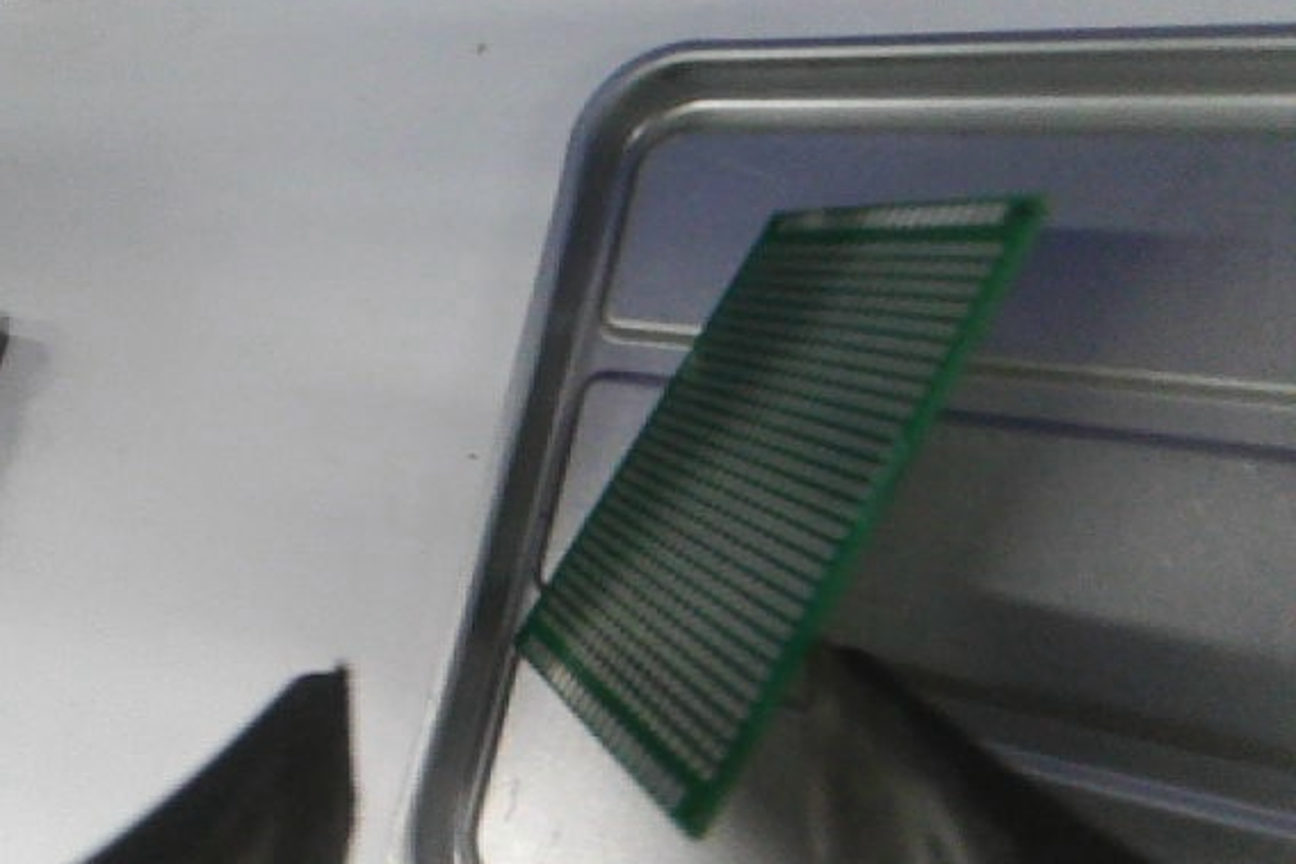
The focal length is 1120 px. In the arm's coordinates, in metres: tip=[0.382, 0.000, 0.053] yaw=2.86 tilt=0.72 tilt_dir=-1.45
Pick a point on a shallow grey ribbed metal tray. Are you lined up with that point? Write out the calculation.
Shallow grey ribbed metal tray: at (1075, 577)
Going straight down, the gripper lands at: (703, 753)
Offset right in the image: about 0.052 m
Offset up in the image: about 0.021 m
Image right, in the arm's axes = (cos(yaw), sin(yaw)) = (cos(2.86), sin(2.86)) = (-0.961, 0.278)
Image up, in the arm's axes = (-sin(yaw), cos(yaw)) = (-0.278, -0.961)
Move = offset right * image right + offset up * image up = 0.052 * (-0.961, 0.278) + 0.021 * (-0.278, -0.961) = (-0.056, -0.006) m
New position = tip + move = (0.382, 0.000) + (-0.056, -0.006) = (0.326, -0.006) m
Distance to move = sqrt((-0.056)^2 + (-0.006)^2) = 0.056 m
Lined up (within 0.02 m)? 0.056 >= 0.02, so no
